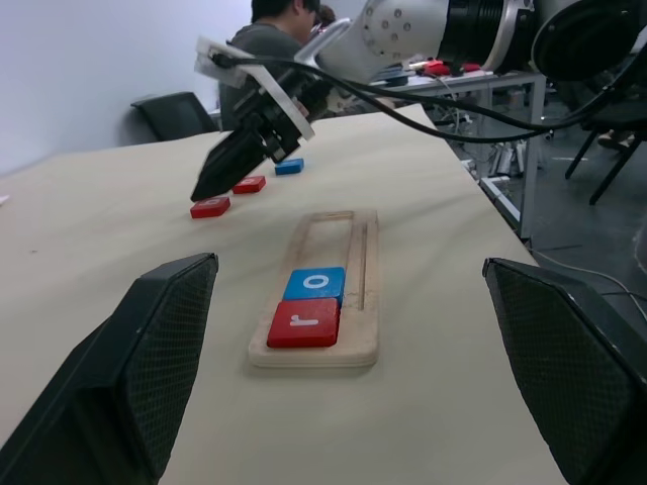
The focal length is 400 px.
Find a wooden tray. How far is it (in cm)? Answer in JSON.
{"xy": [329, 237], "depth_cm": 27.3}
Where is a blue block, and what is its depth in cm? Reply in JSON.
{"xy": [313, 283], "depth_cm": 21.4}
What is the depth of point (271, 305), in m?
0.21
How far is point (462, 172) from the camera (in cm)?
36.3
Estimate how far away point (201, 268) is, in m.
0.09
